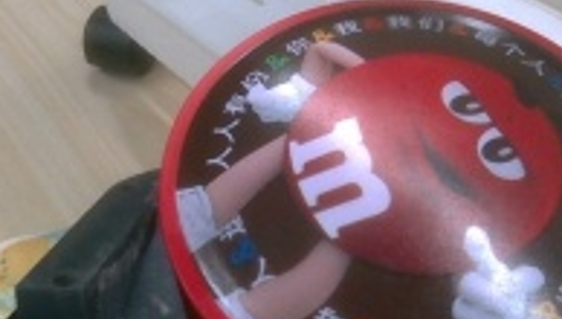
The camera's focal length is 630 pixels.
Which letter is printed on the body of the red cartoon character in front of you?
A white letter m
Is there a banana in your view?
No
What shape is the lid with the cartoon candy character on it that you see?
Round
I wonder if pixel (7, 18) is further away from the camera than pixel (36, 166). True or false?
True
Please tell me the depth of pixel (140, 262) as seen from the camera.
Measured from the camera, pixel (140, 262) is 80 mm away.
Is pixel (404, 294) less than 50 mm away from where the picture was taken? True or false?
False
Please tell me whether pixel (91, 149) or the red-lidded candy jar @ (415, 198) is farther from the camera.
Of pixel (91, 149) and the red-lidded candy jar @ (415, 198), the more remote from the camera is pixel (91, 149).
